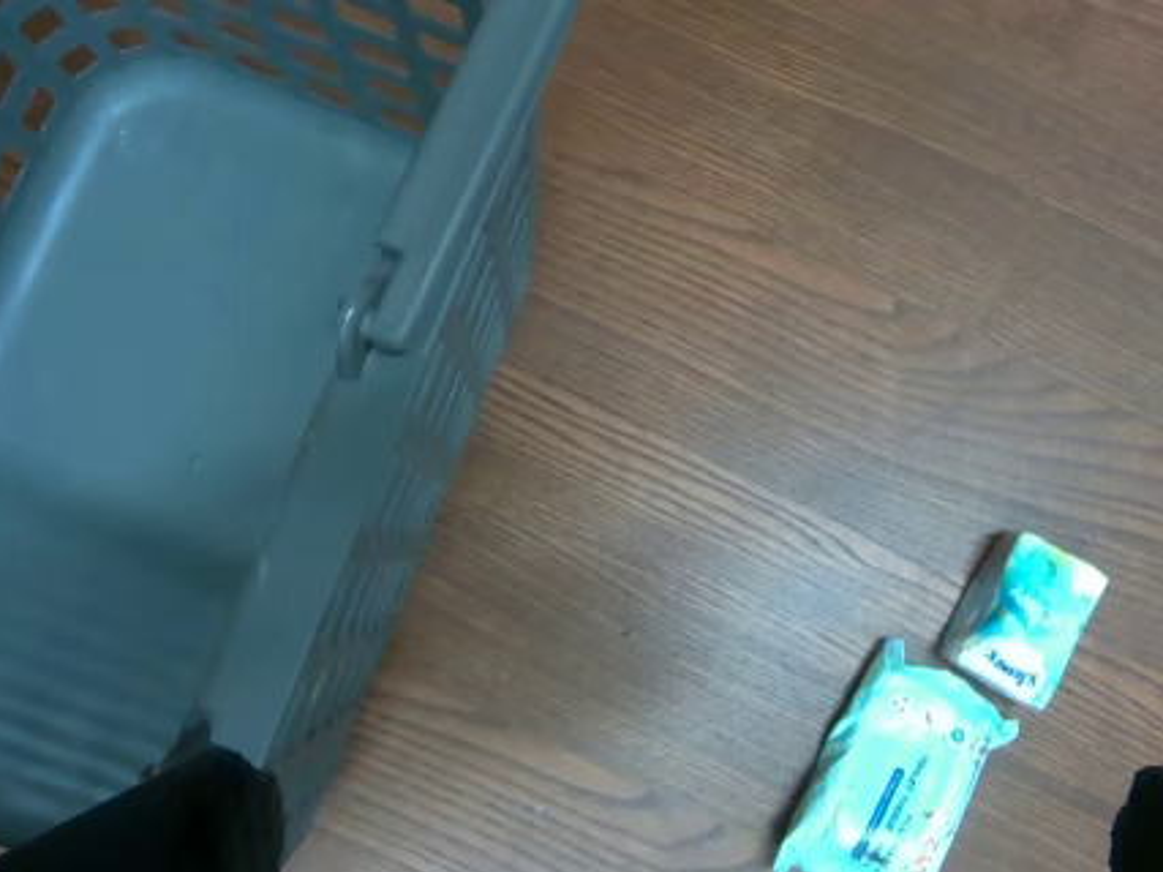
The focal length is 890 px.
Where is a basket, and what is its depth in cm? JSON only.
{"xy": [175, 203], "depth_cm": 42.3}
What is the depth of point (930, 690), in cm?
43.1
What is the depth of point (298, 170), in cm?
43.0
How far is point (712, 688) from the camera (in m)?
0.44
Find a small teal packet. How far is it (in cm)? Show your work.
Location: (919, 731)
Edges: (819, 752), (957, 824)
Size in pixels = √((957 − 819)² + (824 − 752)²) = 156 px
Real size ≈ 7.2 cm
Distance from the camera = focal length × real size ÷ size in pixels = 890 × 7.2 ÷ 156 = 41.1 cm
